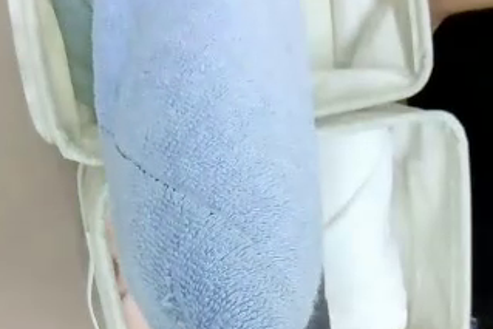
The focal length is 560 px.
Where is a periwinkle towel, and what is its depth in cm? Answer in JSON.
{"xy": [203, 79], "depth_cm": 15.0}
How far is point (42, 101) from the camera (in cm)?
29.2
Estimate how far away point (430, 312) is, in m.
0.488
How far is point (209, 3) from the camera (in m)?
0.162
